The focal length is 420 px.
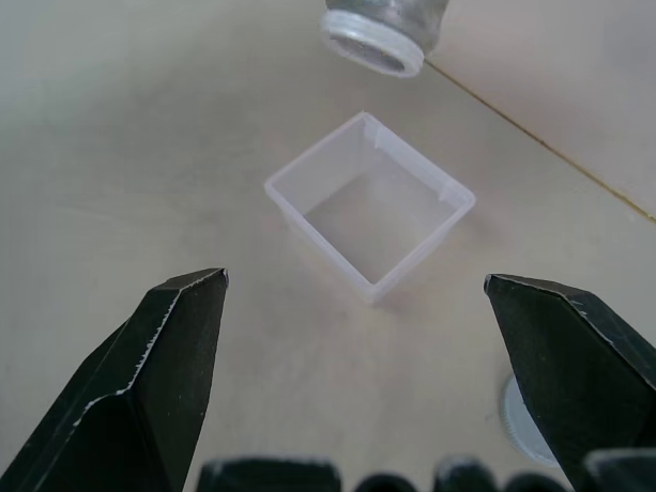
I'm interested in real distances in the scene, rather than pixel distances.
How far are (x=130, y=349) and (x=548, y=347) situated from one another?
72mm

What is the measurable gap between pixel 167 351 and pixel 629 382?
0.07 m

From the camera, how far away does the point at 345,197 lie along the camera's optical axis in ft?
0.89

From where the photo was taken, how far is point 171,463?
6.6 cm

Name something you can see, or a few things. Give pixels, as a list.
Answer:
- lid (518, 421)
- jar (381, 19)

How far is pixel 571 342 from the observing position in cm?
7.1

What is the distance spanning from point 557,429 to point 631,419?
1.8 centimetres

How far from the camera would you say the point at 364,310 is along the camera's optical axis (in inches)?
9.35

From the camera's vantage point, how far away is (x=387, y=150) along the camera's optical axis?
0.28 m

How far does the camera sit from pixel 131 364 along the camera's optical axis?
0.198 ft

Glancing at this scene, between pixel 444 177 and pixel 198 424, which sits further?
pixel 444 177

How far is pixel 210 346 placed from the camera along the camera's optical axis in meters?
0.09

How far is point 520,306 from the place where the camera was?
0.288 ft

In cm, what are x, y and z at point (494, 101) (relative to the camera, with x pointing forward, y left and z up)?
(31.6, -12.5, 10.9)

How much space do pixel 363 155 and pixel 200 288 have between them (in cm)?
21.9

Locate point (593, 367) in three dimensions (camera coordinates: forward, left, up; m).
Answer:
(0.067, -0.042, -0.019)

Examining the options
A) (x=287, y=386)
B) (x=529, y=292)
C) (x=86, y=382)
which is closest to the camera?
(x=86, y=382)

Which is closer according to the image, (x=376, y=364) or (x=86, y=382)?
(x=86, y=382)
